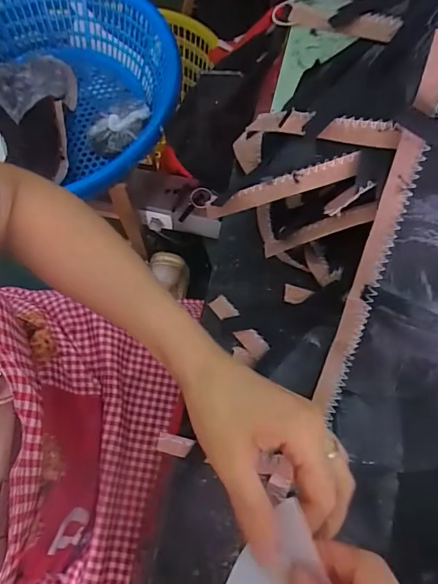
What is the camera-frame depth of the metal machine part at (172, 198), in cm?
100.9
